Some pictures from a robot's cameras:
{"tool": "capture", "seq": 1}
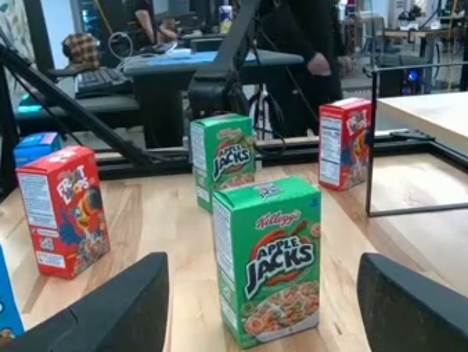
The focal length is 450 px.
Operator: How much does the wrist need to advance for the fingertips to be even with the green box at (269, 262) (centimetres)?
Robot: 19.8
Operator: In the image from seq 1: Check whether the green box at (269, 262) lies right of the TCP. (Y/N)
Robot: Y.
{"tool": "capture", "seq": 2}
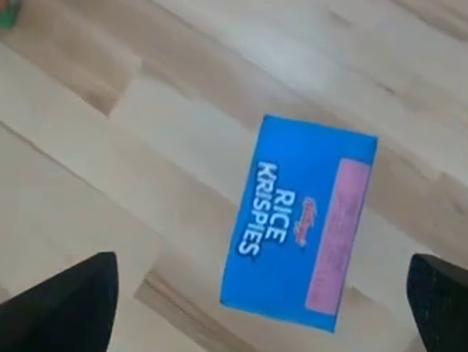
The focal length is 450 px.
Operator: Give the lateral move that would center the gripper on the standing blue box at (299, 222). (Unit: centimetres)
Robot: 1.5 right
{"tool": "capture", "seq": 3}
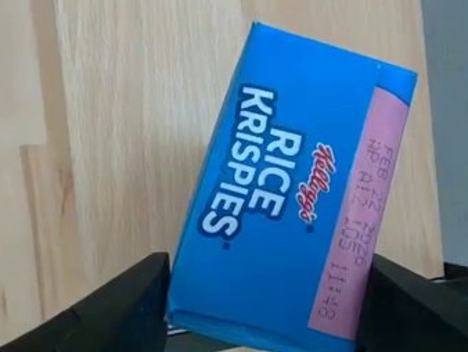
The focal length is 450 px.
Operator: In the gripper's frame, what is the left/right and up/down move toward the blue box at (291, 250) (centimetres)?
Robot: 0.3 right and 1.2 up
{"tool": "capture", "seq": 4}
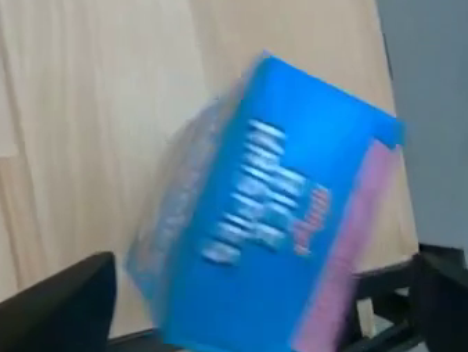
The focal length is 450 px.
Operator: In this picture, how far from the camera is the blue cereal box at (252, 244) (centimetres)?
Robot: 9.8
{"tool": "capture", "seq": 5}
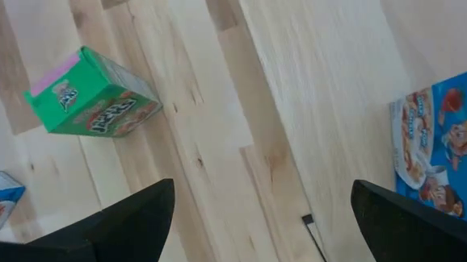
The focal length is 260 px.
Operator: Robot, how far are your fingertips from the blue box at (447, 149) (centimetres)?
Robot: 9.0
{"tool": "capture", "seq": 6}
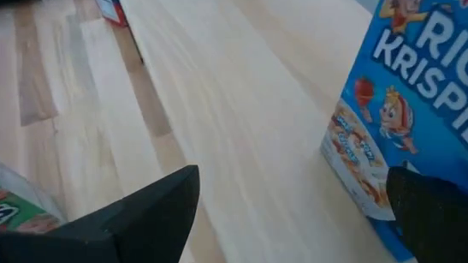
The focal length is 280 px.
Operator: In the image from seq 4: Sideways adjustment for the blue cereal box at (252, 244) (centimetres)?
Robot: 0.4 left
